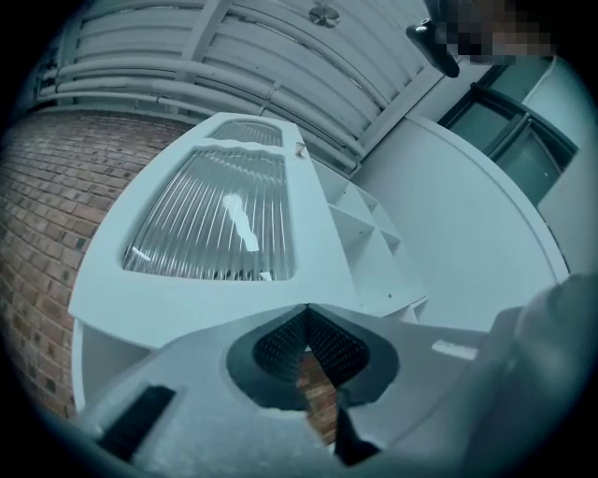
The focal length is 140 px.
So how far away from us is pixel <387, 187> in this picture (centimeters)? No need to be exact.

I'd estimate 114 centimeters.

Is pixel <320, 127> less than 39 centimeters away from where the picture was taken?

No

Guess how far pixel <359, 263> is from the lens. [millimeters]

576 millimeters or so.

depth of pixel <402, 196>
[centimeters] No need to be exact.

The camera is 101 centimeters from pixel <402, 196>.

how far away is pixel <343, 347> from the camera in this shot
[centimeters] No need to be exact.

Its depth is about 7 centimeters.

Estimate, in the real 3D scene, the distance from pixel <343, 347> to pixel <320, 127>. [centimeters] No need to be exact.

I'd say 133 centimeters.

